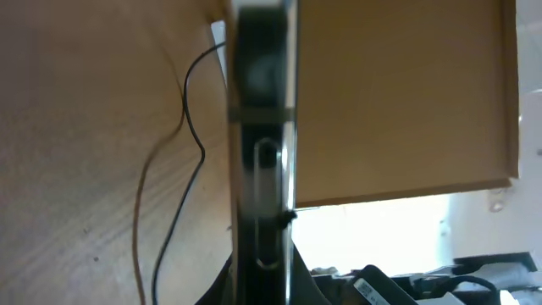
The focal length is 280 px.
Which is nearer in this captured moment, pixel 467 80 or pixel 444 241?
pixel 467 80

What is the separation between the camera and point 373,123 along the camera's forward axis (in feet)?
2.952

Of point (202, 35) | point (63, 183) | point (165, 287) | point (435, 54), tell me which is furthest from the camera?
point (435, 54)

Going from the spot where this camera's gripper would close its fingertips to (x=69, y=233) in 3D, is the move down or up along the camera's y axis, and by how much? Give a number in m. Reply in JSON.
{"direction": "down", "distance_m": 0.019}

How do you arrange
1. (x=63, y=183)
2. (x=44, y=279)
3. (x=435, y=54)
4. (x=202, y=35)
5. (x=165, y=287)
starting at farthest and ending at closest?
(x=435, y=54)
(x=202, y=35)
(x=165, y=287)
(x=63, y=183)
(x=44, y=279)

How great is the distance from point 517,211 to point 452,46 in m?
2.653

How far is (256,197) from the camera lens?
5.8 cm

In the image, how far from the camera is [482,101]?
84.1 cm

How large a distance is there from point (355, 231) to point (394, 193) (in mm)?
2076

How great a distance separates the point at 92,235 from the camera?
0.196 m

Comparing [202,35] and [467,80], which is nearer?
[202,35]

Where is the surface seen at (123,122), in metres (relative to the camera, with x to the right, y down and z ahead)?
(-0.136, -0.028, 0.250)

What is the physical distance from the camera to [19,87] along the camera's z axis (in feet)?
0.543

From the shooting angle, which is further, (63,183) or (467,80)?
(467,80)

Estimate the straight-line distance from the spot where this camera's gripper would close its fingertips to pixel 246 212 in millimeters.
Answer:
43

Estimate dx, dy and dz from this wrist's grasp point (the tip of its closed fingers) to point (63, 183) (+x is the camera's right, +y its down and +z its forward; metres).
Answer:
(-0.138, -0.014, 0.087)

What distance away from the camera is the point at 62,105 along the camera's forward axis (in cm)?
19.2

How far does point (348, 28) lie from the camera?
0.836 m

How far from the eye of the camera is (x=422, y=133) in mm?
887

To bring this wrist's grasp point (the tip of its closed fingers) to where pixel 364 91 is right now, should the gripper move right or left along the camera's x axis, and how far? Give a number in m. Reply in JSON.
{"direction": "right", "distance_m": 0.298}

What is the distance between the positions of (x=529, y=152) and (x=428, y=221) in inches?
41.49

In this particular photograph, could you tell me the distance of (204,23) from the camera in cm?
52.4

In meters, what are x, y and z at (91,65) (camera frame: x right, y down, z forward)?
(-0.149, -0.073, 0.226)

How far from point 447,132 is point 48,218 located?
1004mm

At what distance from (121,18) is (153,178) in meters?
0.166

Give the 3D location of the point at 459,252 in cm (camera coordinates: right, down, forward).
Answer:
(190.0, 100.4, 275.2)

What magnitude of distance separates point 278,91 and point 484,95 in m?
1.033
